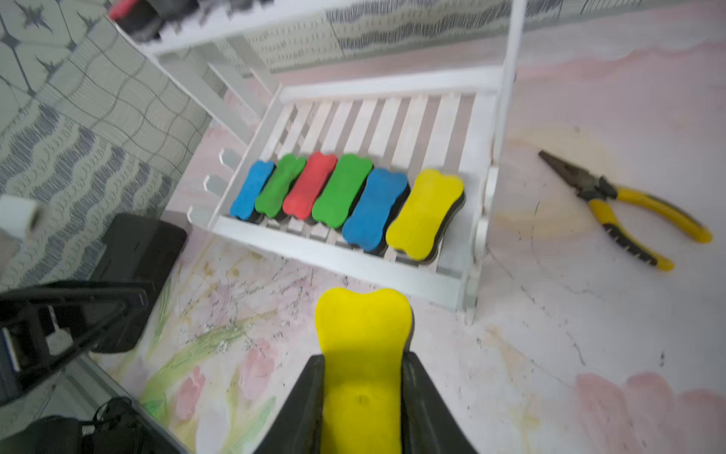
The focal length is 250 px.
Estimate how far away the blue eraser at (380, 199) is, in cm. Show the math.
Actual span ≈ 6.7 cm
Opposite edges: (359, 245), (393, 172)
Span in pixels = √((393 - 359)² + (245 - 172)²) = 81 px
Distance = focal length × actual span / span in pixels = 250 × 6.7 / 81 = 20.7 cm
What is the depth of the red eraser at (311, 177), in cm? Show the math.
Actual span ≈ 6.7 cm
Opposite edges: (293, 215), (324, 154)
Span in pixels = √((324 - 293)² + (215 - 154)²) = 68 px
Distance = focal length × actual span / span in pixels = 250 × 6.7 / 68 = 24.6 cm
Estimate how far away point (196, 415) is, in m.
0.376
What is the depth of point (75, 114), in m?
0.504
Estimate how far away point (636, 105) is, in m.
0.311
